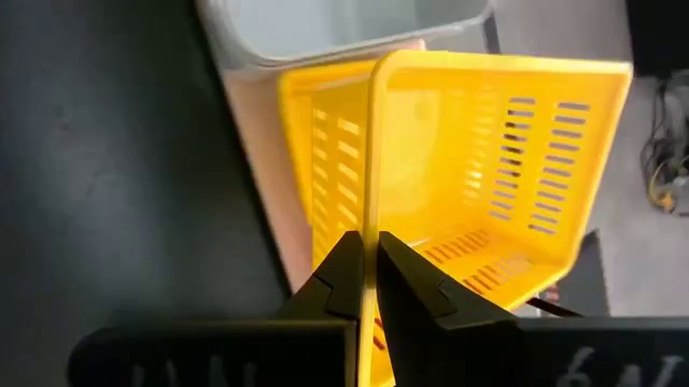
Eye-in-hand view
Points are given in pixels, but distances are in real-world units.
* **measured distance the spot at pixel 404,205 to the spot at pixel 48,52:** 29.3 cm.
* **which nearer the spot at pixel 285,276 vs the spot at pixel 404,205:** The spot at pixel 404,205.
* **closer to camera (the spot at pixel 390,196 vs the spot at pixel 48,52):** The spot at pixel 390,196.
